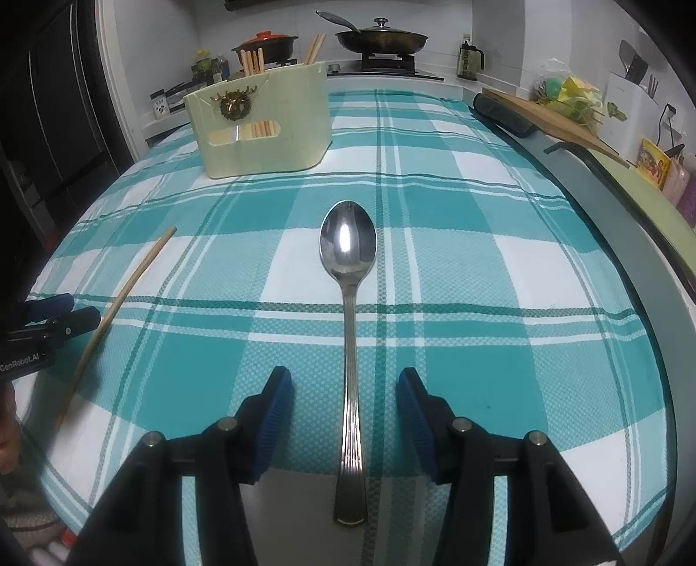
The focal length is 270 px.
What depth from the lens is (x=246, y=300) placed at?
169mm

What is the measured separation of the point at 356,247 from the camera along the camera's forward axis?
0.571ft

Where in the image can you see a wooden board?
[553, 117]

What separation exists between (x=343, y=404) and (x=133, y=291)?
0.20 m

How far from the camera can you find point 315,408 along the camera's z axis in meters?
0.12

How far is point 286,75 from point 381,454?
1.005 ft

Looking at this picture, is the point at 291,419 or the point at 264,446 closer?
the point at 264,446

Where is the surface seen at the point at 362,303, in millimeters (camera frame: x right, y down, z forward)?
(11, 1, 162)

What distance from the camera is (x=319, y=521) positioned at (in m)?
0.09

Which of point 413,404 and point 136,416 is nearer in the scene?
point 413,404

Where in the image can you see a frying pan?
(383, 39)

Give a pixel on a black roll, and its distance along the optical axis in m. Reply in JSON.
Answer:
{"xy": [500, 116], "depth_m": 0.346}

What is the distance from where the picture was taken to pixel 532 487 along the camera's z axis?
0.04 m

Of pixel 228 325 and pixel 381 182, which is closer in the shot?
pixel 228 325

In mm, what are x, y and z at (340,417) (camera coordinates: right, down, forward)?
(-2, 57, 122)

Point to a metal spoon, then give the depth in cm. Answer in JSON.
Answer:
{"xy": [350, 322], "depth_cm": 15.4}

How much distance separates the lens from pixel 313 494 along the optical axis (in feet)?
0.32

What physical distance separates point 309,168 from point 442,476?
305mm

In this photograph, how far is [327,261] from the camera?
17.6cm

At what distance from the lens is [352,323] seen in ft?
0.50

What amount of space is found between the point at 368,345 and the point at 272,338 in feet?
0.18
